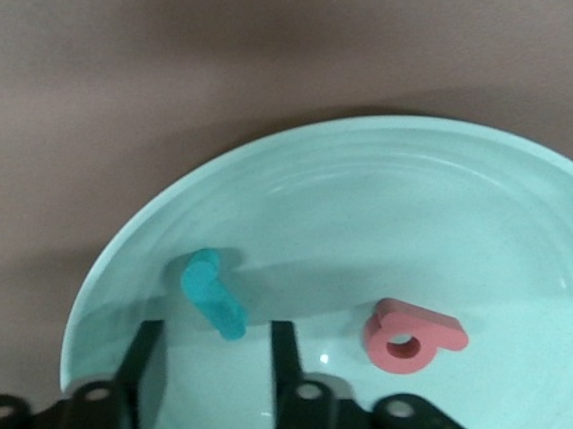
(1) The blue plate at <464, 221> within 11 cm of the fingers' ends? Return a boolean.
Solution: true
